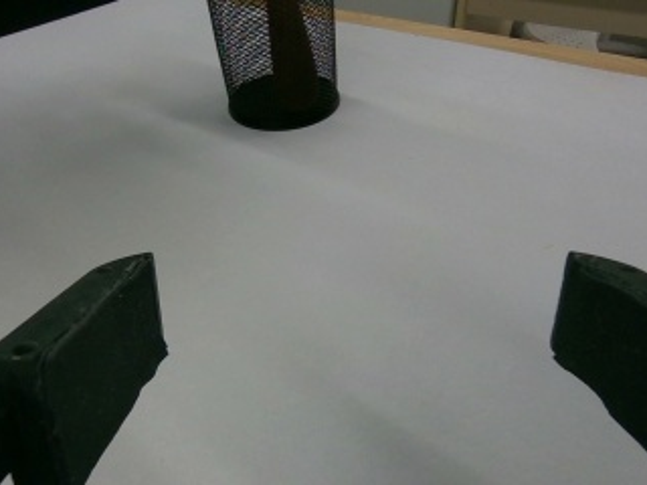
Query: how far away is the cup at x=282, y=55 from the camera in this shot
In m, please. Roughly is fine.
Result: 0.27 meters
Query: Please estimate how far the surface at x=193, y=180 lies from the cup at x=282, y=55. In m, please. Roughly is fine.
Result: 0.10 meters
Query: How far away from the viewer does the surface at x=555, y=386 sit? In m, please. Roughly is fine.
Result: 0.16 meters
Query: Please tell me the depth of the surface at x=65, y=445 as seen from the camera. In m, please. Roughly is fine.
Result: 0.06 meters
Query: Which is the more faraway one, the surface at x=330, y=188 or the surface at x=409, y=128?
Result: The surface at x=409, y=128
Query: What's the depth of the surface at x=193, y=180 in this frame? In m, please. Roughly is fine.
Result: 0.26 meters
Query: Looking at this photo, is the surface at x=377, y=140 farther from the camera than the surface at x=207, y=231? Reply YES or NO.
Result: YES
